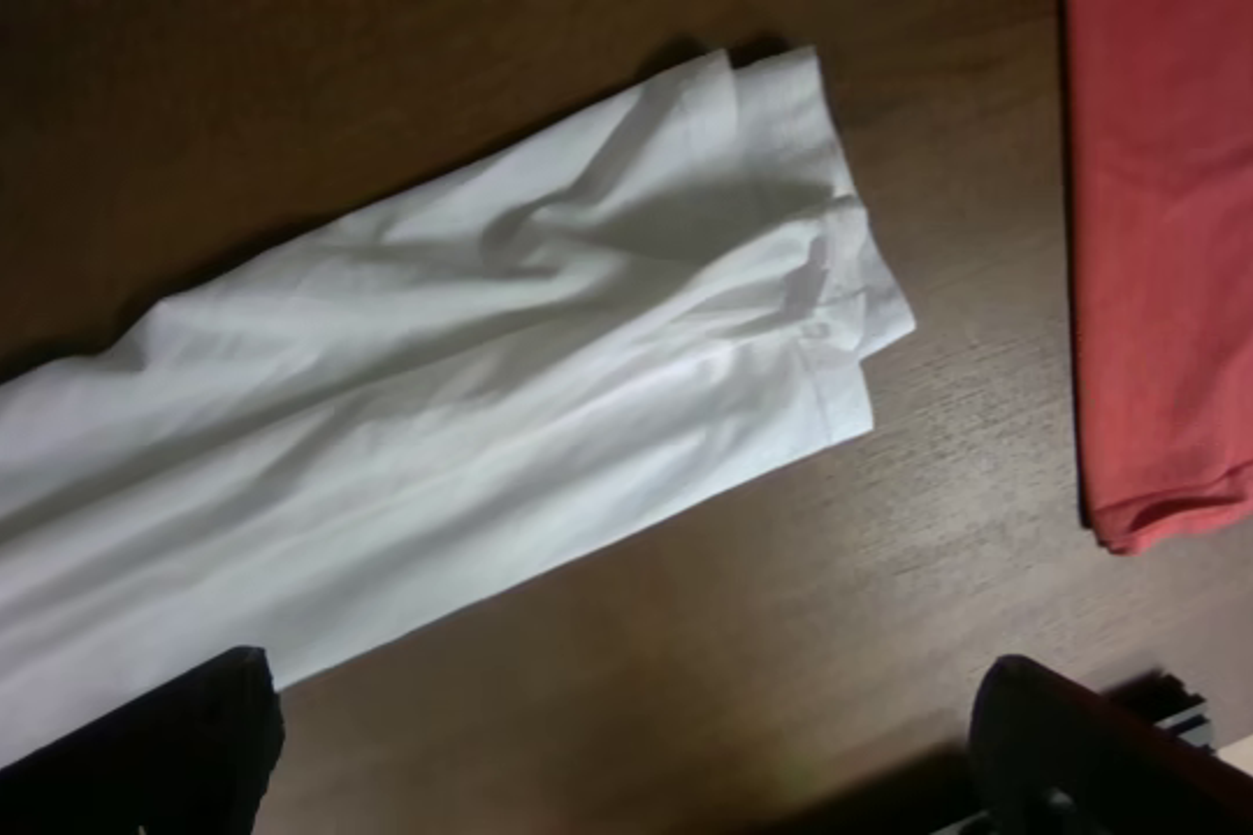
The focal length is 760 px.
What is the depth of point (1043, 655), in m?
0.369
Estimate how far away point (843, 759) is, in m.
0.373
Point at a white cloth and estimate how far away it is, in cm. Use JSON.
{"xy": [555, 344], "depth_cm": 29.8}
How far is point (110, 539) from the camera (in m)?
0.296
